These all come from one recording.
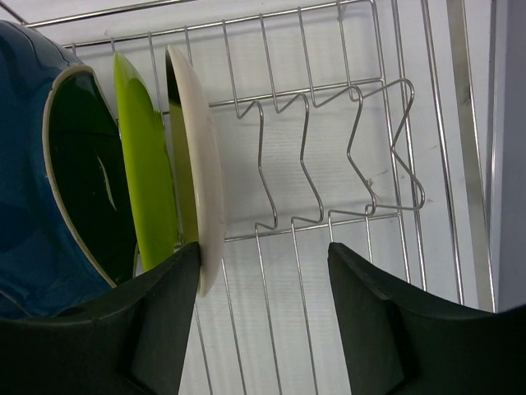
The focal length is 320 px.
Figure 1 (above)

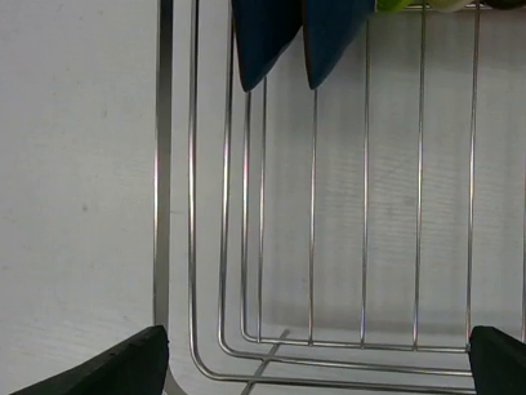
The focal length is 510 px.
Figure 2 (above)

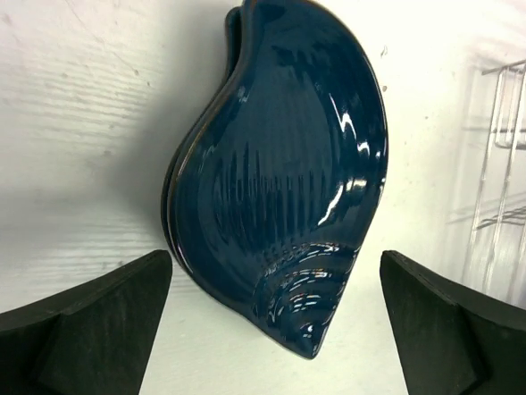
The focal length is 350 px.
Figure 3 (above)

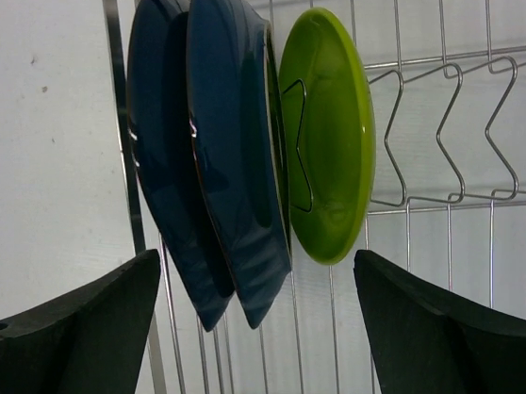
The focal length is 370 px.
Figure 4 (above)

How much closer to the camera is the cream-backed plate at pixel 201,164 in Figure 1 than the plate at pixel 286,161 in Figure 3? 48 mm
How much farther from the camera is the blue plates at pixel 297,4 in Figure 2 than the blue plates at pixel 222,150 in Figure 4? 49 mm
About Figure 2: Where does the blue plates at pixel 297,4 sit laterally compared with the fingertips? left 8 mm
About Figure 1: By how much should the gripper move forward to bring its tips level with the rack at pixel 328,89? roughly 171 mm
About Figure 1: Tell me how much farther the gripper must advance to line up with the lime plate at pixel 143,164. roughly 36 mm
